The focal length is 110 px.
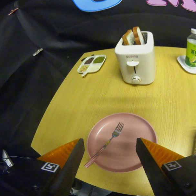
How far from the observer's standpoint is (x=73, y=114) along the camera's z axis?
42.1cm

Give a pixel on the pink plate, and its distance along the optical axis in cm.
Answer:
(139, 126), 28.2 cm

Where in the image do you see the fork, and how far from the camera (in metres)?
(105, 144), 0.287 metres

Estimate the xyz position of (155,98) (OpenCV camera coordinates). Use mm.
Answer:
(193, 0, 320)

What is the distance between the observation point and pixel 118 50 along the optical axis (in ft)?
0.97

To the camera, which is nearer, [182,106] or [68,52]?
[182,106]

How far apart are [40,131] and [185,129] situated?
0.57 m

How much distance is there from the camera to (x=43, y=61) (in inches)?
33.04

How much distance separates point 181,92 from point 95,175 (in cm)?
42.3

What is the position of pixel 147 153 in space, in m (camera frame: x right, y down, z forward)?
(0.053, 0.071, 0.095)

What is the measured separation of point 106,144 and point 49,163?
24.3cm

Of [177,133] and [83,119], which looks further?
[83,119]

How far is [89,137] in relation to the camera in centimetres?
30.3

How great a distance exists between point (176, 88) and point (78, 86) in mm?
438

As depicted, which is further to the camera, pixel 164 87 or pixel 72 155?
pixel 164 87

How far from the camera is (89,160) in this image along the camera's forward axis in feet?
0.85

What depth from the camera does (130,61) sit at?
297 millimetres

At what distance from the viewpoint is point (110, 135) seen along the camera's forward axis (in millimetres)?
299

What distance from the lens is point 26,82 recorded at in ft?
2.46
